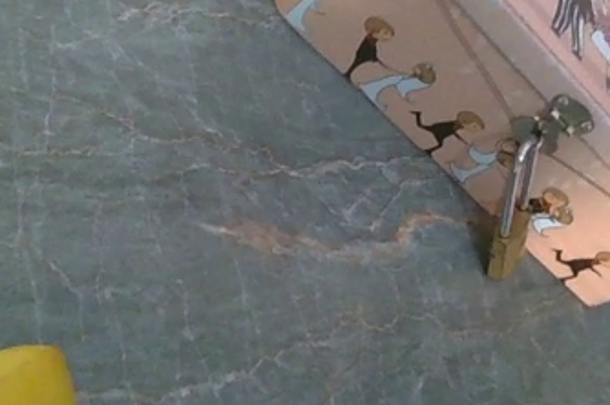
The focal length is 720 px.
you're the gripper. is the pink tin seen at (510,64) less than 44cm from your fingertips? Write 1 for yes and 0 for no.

1

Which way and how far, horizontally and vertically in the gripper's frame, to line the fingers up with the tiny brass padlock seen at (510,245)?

Shift 4.7cm right and 12.8cm down.

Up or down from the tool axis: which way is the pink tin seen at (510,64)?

Move the gripper down.

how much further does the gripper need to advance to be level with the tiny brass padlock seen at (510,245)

About 20.4cm.

